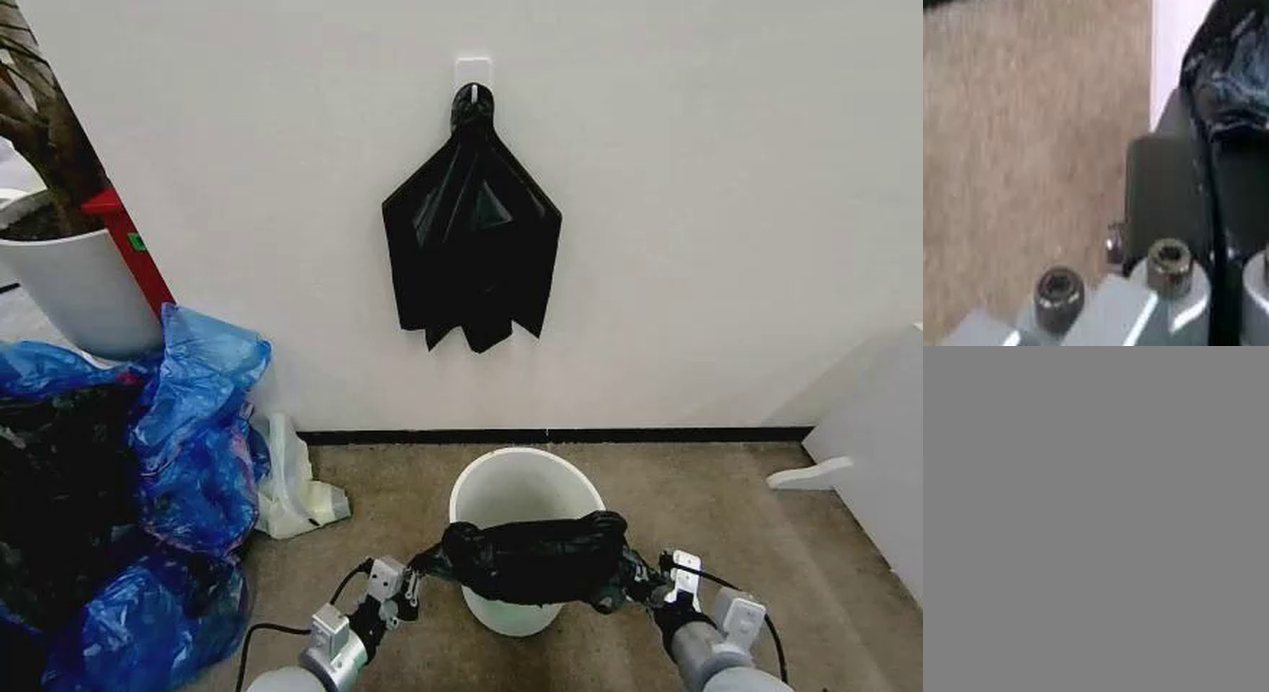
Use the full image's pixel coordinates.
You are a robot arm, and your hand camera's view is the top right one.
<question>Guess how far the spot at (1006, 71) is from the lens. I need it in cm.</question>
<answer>44.2 centimetres.</answer>
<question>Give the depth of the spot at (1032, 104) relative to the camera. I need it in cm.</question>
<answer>42.5 centimetres.</answer>
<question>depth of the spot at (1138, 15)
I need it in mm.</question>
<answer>492 millimetres.</answer>
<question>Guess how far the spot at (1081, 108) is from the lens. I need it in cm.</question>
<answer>42.7 centimetres.</answer>
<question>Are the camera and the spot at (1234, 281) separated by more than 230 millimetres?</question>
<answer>No.</answer>
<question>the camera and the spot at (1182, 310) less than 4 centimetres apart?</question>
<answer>No.</answer>
